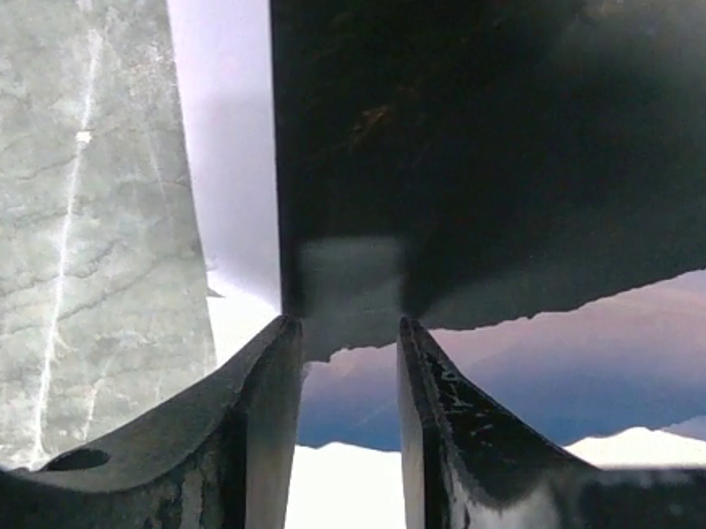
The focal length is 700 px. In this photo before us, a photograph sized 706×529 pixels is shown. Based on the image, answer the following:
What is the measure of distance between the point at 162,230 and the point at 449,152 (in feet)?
0.195

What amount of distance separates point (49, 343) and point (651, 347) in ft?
0.457

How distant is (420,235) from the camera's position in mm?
139

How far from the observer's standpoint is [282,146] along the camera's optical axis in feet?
0.415

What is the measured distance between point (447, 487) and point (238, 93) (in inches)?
3.14

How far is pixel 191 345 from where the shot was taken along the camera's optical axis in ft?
0.542

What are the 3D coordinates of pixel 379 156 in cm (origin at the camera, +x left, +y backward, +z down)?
(-0.5, -12.7, -2.0)

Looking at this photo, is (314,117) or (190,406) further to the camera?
(314,117)

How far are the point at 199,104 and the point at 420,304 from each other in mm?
63

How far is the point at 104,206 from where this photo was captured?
13.7 centimetres

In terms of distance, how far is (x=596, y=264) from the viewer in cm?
14.4

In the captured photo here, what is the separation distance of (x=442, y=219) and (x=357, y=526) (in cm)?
12.0

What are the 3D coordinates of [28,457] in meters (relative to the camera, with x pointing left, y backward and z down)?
(0.088, -0.192, 0.052)

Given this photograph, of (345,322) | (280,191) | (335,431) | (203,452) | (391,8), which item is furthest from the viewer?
(335,431)

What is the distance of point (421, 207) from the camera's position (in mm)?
135

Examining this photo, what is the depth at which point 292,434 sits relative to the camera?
13.7 cm

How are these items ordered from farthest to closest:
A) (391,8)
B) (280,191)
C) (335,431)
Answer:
(335,431) → (280,191) → (391,8)

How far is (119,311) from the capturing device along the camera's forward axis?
156mm

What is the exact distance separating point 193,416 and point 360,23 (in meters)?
0.065

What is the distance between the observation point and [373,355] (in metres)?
0.163

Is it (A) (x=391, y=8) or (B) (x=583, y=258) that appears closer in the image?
(A) (x=391, y=8)

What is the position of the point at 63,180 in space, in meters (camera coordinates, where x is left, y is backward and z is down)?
(0.054, -0.133, -0.016)
